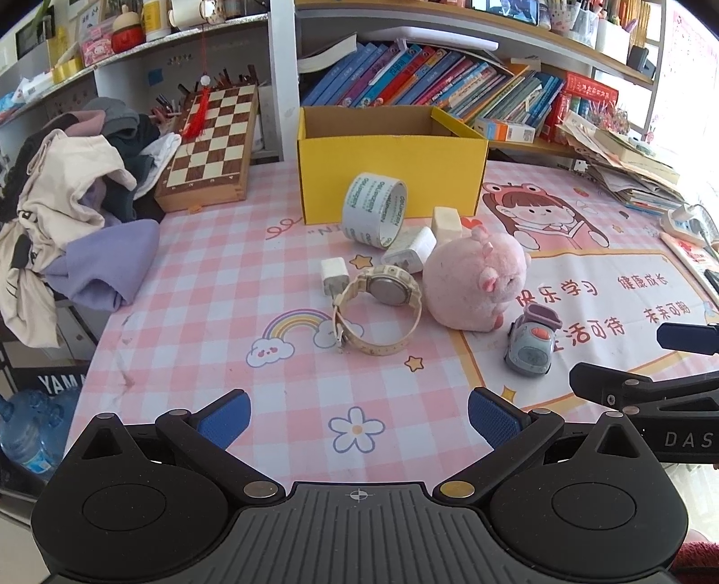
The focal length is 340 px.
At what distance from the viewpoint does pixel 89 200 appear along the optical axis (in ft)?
1.08

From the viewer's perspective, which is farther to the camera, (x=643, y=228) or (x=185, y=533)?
(x=643, y=228)

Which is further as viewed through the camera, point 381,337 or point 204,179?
point 204,179

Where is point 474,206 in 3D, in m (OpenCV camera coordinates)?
(0.158, -0.144, 0.433)

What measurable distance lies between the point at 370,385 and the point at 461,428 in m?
0.08

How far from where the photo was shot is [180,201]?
17.58 inches

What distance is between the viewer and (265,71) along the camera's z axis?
0.65 m

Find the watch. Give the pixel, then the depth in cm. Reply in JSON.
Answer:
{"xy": [377, 309], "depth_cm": 31.8}

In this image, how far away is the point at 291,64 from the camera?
45.9 cm

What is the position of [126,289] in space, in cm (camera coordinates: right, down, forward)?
(-26.0, -2.2, 30.6)

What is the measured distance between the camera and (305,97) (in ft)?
1.92

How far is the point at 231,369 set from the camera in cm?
26.8

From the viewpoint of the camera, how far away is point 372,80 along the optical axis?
1.861 feet

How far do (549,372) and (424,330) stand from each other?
4.87 inches

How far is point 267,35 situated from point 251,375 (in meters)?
0.82

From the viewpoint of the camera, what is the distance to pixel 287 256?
37.6 centimetres

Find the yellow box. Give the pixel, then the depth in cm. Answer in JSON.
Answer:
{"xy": [322, 168], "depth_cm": 36.8}

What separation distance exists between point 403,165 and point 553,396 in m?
0.30
